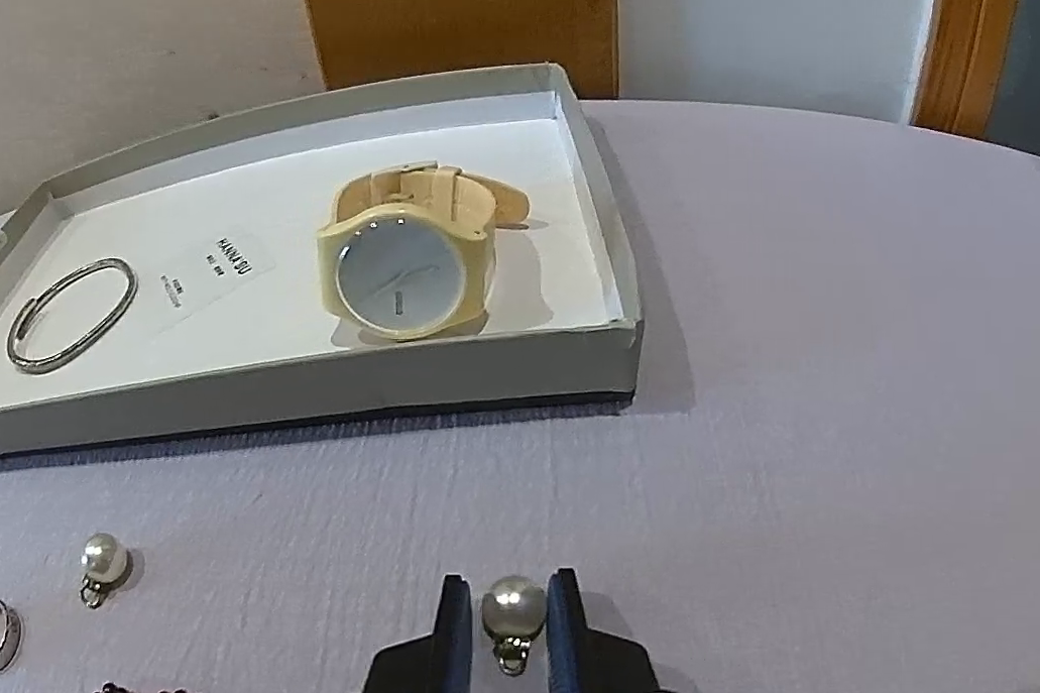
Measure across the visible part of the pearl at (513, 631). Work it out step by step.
True size ≈ 2.1 cm
Opposite edges: (513, 576), (513, 676)
Size in the image = 676 − 576 = 100 px
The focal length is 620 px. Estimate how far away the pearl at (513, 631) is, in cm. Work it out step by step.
Depth = focal length × true size / size in the image = 620 × 2.1 / 100 = 13.0 cm
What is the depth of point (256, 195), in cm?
25.4
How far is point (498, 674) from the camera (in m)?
0.122
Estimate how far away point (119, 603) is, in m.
0.136
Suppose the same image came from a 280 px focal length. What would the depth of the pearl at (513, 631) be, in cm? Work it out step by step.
Depth = focal length × true size / size in the image = 280 × 2.1 / 100 = 5.9 cm
